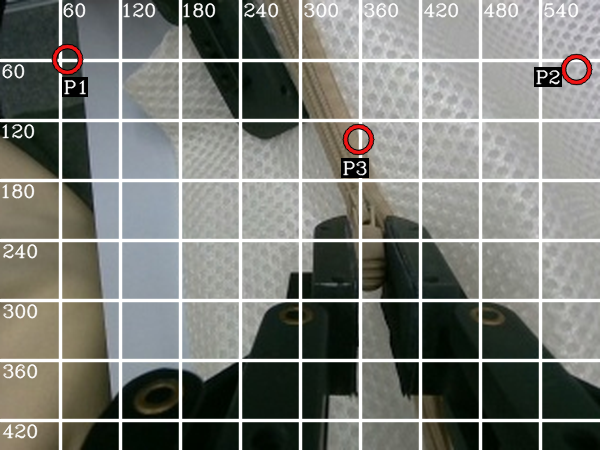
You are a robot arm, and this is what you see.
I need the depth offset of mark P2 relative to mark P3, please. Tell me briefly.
How much farther mark P2 is than mark P3 from the camera: 4.1 centimeters.
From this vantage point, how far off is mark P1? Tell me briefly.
Looking through the camera, mark P1 is about 97.9 centimeters away.
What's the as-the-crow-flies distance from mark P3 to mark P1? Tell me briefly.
From mark P3 to mark P1 it is 109.1 centimeters.
